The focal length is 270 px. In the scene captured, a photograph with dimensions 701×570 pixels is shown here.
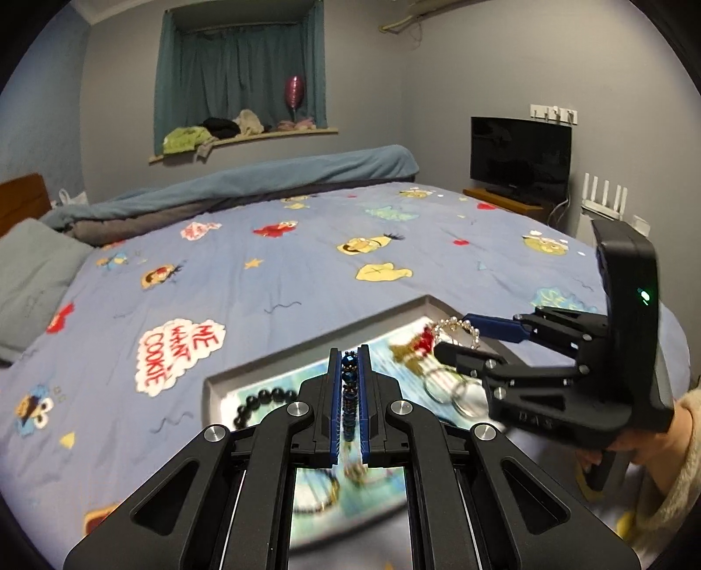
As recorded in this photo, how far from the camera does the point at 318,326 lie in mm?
360

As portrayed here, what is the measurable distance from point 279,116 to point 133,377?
2826 millimetres

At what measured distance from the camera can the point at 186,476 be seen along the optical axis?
0.163ft

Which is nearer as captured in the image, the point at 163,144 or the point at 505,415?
the point at 505,415

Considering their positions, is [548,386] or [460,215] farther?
[460,215]

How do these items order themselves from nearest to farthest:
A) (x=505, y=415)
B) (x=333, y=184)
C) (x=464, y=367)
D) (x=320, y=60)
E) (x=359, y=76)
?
(x=505, y=415), (x=464, y=367), (x=333, y=184), (x=320, y=60), (x=359, y=76)

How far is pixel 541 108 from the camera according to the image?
1.04 meters

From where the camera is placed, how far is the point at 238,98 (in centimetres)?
200.1

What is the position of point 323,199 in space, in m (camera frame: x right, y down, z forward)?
(-0.105, -0.350, 1.003)

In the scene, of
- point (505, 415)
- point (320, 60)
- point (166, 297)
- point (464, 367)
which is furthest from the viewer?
point (320, 60)

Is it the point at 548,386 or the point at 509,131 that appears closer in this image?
the point at 548,386

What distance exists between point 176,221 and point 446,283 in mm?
988

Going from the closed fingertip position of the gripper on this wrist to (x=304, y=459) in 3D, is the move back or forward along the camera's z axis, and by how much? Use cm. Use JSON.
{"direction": "back", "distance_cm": 6.4}

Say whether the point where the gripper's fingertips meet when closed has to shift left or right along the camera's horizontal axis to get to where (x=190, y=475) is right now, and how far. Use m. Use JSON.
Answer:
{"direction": "left", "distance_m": 0.044}

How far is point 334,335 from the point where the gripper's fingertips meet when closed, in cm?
17.3

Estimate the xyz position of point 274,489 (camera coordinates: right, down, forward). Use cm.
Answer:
(-1.8, 4.7, 4.8)

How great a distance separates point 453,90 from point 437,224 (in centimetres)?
174.3

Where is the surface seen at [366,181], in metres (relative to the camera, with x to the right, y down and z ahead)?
(0.072, -0.494, 1.166)

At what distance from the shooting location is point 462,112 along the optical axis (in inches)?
62.76

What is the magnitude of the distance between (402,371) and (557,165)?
4.807 ft

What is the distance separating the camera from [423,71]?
173.5cm

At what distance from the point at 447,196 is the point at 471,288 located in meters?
0.67

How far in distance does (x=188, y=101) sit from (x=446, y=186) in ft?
8.23

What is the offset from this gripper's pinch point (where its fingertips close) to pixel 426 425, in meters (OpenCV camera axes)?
(0.023, 0.005, -0.060)

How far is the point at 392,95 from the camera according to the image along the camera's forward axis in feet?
6.83

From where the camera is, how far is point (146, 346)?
0.32 meters

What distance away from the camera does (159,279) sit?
1.662ft
